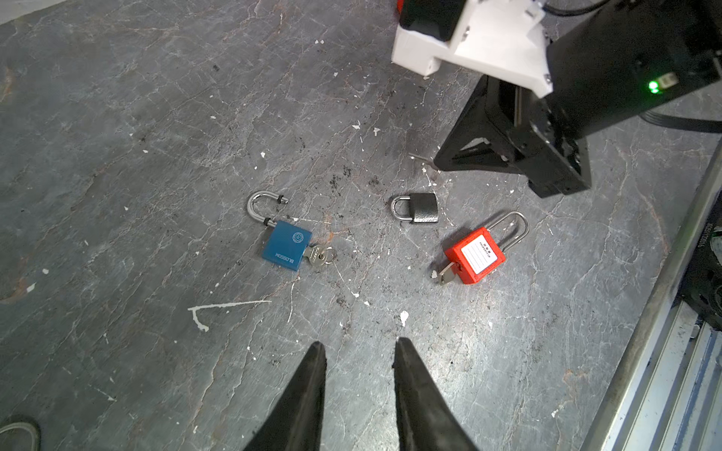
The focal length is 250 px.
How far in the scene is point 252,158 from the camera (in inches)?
10.72

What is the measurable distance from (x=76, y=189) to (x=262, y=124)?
0.589ft

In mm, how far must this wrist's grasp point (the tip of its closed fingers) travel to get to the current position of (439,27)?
155

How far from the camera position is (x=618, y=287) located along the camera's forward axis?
29.0 cm

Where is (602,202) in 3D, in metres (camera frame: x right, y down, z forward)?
(0.310, -0.012, 0.324)

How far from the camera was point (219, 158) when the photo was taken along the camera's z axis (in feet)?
0.876

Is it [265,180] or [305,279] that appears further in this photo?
[265,180]

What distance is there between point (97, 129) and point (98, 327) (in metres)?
0.182

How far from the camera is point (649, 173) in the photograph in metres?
0.351

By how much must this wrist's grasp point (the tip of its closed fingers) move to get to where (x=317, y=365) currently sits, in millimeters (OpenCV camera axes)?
(-13, -6, -14)

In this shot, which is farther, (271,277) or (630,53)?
(271,277)

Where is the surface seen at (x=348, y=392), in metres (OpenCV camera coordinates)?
(-0.011, 0.146, 0.221)

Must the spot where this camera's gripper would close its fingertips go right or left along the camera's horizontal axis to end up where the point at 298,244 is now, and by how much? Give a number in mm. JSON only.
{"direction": "left", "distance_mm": 57}

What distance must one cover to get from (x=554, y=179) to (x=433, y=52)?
0.350 ft

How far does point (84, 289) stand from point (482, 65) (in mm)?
342

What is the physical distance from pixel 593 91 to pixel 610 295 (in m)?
0.264

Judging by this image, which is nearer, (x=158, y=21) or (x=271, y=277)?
(x=271, y=277)

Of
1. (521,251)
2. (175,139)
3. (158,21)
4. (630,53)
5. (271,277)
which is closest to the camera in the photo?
(630,53)

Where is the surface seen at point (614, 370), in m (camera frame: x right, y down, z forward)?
(0.262, 0.152, 0.261)

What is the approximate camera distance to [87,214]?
0.233 m

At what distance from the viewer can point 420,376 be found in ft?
0.240

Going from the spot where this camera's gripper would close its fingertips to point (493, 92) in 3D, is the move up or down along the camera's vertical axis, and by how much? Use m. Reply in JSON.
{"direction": "up", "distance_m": 0.124}

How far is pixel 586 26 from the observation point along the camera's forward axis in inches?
5.32

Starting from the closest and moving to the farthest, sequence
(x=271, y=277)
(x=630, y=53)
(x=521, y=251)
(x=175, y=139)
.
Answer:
(x=630, y=53), (x=271, y=277), (x=175, y=139), (x=521, y=251)

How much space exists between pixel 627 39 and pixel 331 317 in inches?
10.08

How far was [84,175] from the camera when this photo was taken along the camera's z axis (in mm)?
242

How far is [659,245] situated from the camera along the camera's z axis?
1.037 ft
